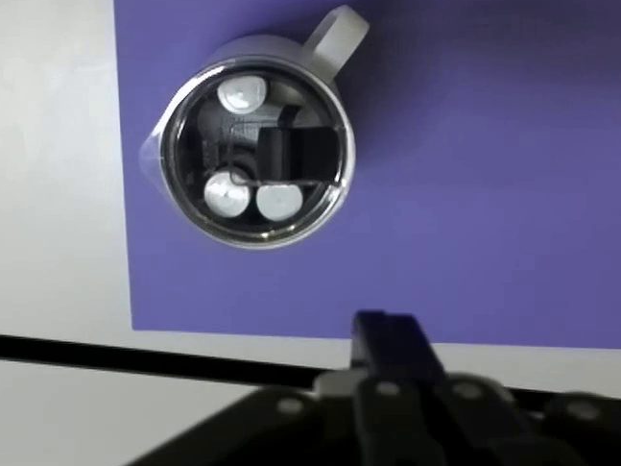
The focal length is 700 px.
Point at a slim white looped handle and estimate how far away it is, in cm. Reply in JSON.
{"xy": [337, 38], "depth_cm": 30.1}
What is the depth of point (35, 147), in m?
0.41
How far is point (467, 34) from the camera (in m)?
0.37
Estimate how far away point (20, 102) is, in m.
0.40
